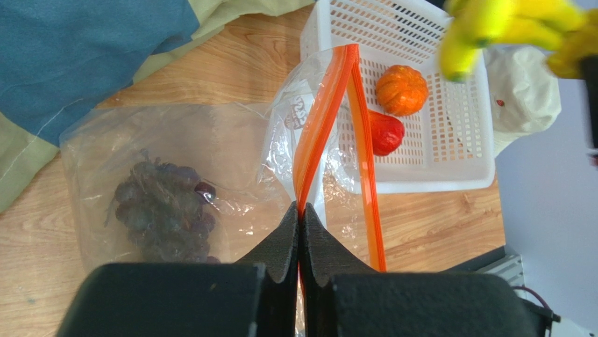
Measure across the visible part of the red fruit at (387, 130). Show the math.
Actual span ≈ 5.4 cm
Endpoints: (386, 115), (389, 153)
Span in pixels = √((389 − 386)² + (153 − 115)²) = 38 px
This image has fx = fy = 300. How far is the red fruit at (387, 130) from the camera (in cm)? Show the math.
Distance = focal length × actual span ÷ span in pixels = 300 × 5.4 ÷ 38 = 42.6 cm
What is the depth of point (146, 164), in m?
0.294
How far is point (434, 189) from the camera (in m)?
0.391
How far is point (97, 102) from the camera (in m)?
0.264
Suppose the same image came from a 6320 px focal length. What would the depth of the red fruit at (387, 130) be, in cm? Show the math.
Distance = focal length × actual span ÷ span in pixels = 6320 × 5.4 ÷ 38 = 898.1 cm
